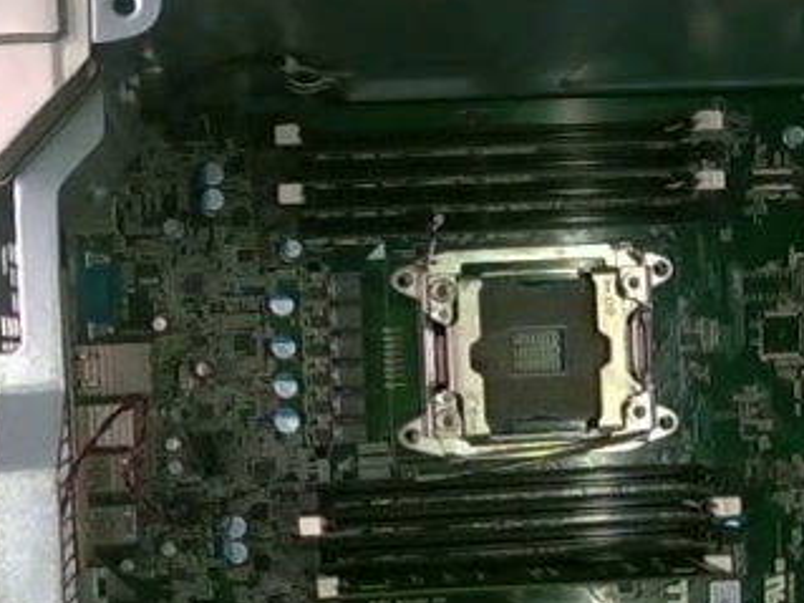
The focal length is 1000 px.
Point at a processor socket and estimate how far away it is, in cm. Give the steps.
Position in the image: (535, 331)
Edge pixels: (421, 358), (650, 346)
Span in the image = √((650 - 421)² + (358 - 346)²) = 229 px
Real span ≈ 8.4 cm
Distance from the camera = focal length × real span / span in the image = 1000 × 8.4 / 229 = 36.7 cm
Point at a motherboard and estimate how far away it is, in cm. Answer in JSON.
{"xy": [492, 412], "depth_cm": 35.7}
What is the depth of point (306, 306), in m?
0.356
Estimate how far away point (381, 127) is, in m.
0.354
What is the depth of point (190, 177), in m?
0.353
